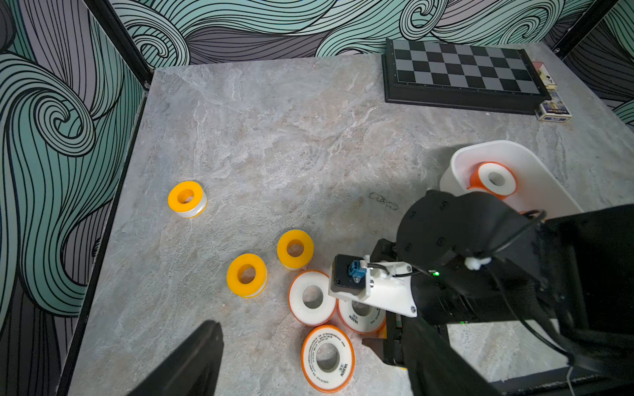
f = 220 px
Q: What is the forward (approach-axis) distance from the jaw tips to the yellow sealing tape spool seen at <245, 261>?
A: Around 20.6 centimeters.
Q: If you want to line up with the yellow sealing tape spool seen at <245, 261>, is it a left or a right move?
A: Left.
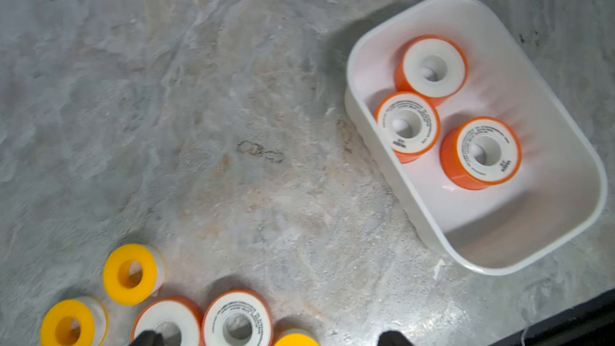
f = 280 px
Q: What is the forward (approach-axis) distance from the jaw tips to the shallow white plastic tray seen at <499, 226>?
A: Around 18.6 centimeters.
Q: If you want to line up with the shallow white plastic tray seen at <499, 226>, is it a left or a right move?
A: Right.
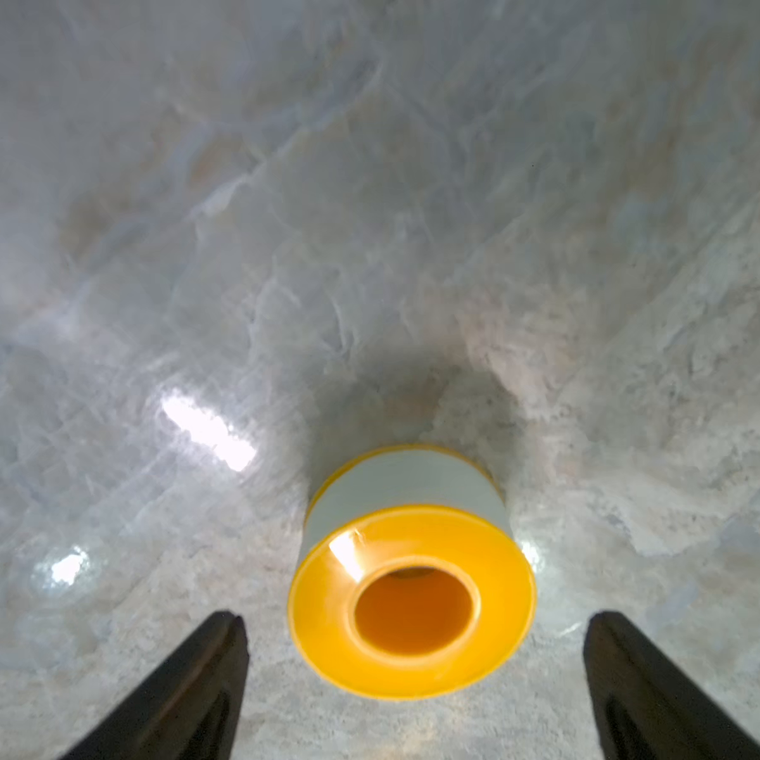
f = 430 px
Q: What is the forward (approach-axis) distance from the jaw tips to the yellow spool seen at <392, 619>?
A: Around 0.9 centimeters.
